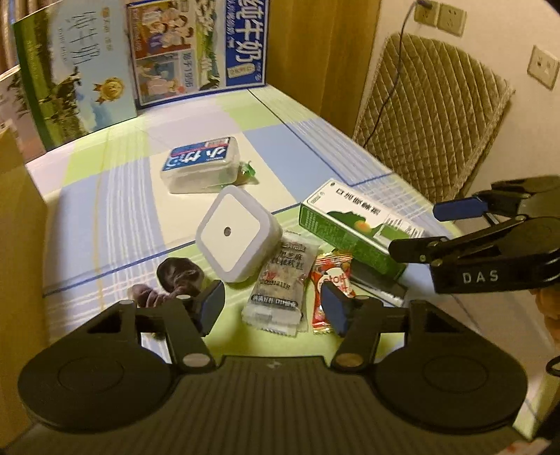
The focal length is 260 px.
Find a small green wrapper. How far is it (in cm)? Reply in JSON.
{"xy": [247, 172], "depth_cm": 29.9}
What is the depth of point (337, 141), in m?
0.386
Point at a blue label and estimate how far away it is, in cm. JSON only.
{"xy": [197, 155], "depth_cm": 27.0}
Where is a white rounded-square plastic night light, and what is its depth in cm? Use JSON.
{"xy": [238, 235], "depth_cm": 20.0}
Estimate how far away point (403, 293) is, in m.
0.204
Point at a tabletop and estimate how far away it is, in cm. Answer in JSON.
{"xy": [298, 140], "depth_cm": 38.0}
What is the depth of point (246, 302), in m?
0.205
